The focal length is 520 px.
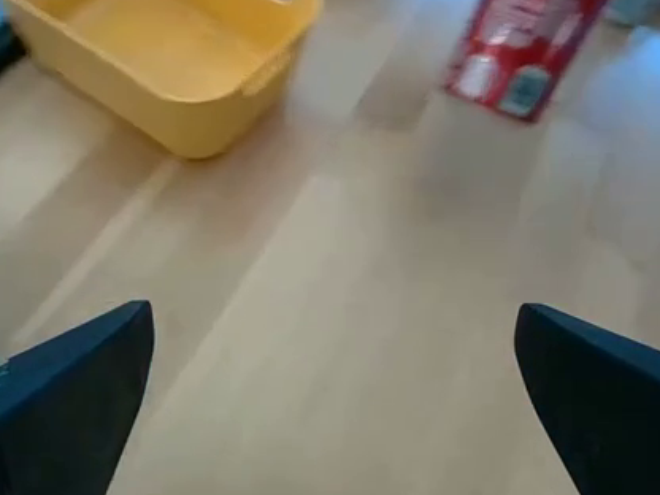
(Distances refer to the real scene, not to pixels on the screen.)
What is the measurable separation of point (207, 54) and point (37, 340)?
24.8 cm

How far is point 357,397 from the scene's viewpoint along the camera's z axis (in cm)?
30.5

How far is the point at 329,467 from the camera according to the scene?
28.5 cm

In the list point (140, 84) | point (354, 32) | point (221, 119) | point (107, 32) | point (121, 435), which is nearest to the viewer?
point (121, 435)

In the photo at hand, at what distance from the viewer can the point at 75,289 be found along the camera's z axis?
29.9 centimetres

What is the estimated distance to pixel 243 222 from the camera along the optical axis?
1.118 feet

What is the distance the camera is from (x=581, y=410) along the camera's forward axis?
0.088 meters

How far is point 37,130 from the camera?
0.341 metres

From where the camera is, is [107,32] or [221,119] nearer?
[221,119]

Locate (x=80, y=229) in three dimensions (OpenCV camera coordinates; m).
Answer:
(-0.162, -0.012, 0.316)

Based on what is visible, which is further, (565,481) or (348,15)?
(348,15)

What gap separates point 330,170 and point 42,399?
1.048ft

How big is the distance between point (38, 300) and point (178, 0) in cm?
26.7

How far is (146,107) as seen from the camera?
0.308 m

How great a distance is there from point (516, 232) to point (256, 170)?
0.189m

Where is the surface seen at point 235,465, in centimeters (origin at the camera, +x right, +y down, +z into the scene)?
(-5.2, 11.8, 27.6)

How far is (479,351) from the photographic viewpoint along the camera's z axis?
0.332 m

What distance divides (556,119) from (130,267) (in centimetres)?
34.9

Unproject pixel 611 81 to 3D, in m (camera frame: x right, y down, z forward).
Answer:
(0.239, -0.143, 0.465)

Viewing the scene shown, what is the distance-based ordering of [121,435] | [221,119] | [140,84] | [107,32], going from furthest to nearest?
[107,32] > [221,119] > [140,84] > [121,435]

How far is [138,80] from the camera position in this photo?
28.2cm

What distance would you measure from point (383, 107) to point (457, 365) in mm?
204

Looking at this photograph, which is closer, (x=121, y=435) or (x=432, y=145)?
(x=121, y=435)
